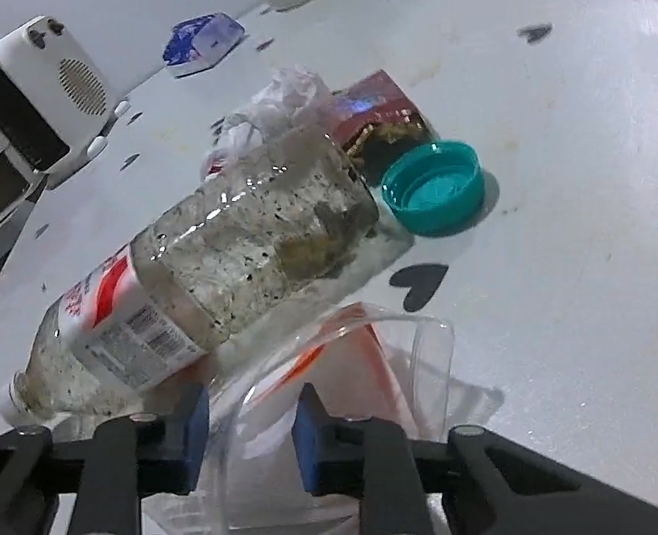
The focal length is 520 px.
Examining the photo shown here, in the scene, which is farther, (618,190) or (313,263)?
(313,263)

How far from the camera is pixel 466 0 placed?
418 mm

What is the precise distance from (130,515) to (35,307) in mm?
434

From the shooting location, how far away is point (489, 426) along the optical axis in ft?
0.519

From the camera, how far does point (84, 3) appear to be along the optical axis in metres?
0.800

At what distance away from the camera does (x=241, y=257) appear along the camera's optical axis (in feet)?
0.774

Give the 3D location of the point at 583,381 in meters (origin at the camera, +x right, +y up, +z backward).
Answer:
(0.084, -0.036, -0.152)

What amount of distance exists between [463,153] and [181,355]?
0.544 feet

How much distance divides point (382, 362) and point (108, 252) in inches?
12.98

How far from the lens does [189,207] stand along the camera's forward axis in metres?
0.240

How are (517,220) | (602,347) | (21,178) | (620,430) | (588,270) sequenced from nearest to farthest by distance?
(620,430)
(602,347)
(588,270)
(517,220)
(21,178)

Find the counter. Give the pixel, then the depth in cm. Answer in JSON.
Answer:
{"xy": [634, 220], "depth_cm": 18.2}

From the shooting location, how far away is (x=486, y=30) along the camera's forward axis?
0.359 metres

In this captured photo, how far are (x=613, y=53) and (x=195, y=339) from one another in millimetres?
288

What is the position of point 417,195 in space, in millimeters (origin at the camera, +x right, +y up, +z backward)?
(44, 36, -255)

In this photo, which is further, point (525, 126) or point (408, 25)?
point (408, 25)

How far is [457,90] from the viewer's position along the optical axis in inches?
12.48

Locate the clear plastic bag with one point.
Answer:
[363, 366]

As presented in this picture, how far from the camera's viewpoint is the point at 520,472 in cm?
8.1
